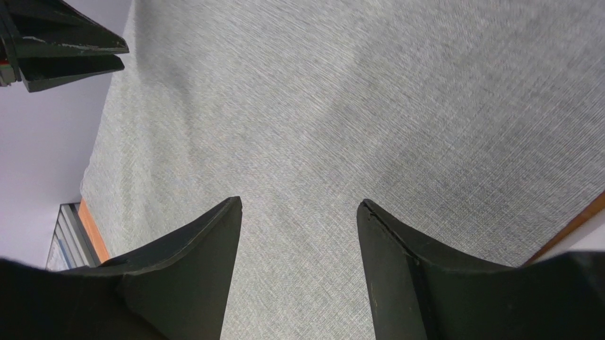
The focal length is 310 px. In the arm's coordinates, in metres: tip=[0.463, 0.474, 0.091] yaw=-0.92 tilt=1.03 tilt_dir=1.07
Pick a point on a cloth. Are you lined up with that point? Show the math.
Cloth: at (305, 105)
Where the gripper would land if lowered straight down: (357, 195)
Error right in the image: about -0.040 m
Error up in the image: about 0.067 m
Image right, in the arm's axes = (cos(yaw), sin(yaw)) = (cos(-0.92), sin(-0.92)) = (0.606, -0.796)
Image up, in the arm's axes = (-sin(yaw), cos(yaw)) = (0.796, 0.606)
Move = error right * image right + error up * image up = -0.040 * (0.606, -0.796) + 0.067 * (0.796, 0.606) = (0.029, 0.072) m
Goal = tip + move = (0.463, 0.474) + (0.029, 0.072) = (0.492, 0.546) m
Distance to move = sqrt(0.029^2 + 0.072^2) = 0.078 m
Lined up (within 0.02 m)? 0.078 >= 0.02, so no
